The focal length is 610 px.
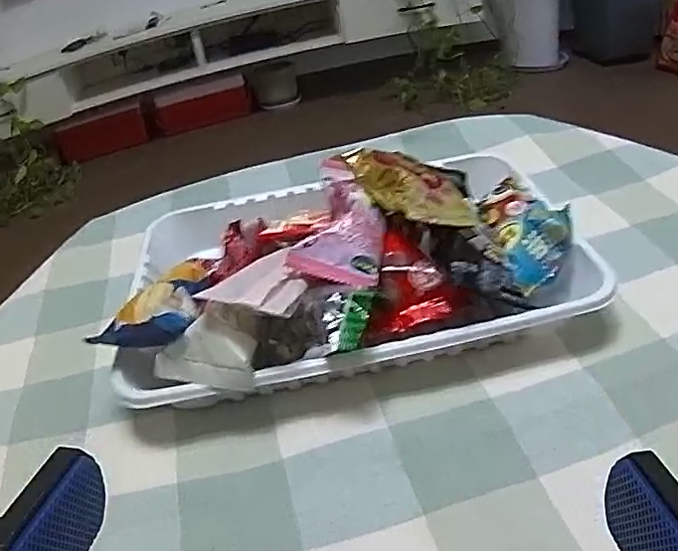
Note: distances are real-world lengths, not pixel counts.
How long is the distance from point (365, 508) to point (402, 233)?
18.1 cm

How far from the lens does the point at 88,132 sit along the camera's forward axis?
219.7cm

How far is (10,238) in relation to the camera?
1.921m

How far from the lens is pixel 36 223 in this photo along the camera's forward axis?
1.962m

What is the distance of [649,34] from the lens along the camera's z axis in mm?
2305

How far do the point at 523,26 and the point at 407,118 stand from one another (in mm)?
708

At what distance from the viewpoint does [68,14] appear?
207.7 cm

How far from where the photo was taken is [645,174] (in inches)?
20.99

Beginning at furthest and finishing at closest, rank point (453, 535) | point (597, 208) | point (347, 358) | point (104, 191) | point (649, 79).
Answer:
point (649, 79), point (104, 191), point (597, 208), point (347, 358), point (453, 535)

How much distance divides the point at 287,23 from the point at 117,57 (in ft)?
2.246

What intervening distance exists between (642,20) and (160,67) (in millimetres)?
2032

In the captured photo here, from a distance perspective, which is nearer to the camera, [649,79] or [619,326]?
[619,326]

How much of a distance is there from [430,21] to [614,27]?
0.802m

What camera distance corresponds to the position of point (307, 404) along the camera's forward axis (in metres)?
0.357

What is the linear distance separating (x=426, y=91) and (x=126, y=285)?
2.049 meters

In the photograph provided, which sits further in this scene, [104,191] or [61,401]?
[104,191]

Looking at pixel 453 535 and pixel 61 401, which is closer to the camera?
pixel 453 535

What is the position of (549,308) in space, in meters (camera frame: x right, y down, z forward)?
(0.126, 0.020, 0.353)

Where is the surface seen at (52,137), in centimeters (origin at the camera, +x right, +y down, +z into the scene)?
(-113.8, -54.7, 220.1)

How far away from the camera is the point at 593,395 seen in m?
0.329

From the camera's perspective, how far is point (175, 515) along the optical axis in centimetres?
30.1

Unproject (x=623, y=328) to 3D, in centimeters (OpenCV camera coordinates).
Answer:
(18.6, 3.4, 36.9)

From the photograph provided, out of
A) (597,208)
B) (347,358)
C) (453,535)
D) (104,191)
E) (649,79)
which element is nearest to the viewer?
(453,535)
